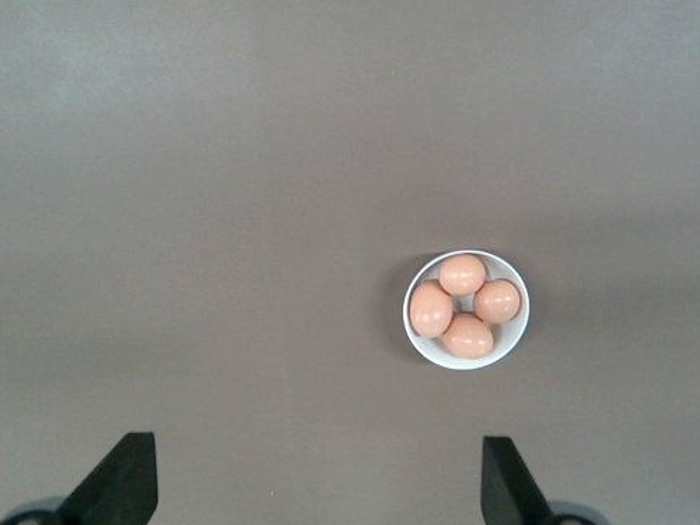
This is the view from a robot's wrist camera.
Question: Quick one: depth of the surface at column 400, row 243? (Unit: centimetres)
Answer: 55.1 cm

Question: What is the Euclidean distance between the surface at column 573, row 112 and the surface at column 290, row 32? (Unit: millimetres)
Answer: 274 mm

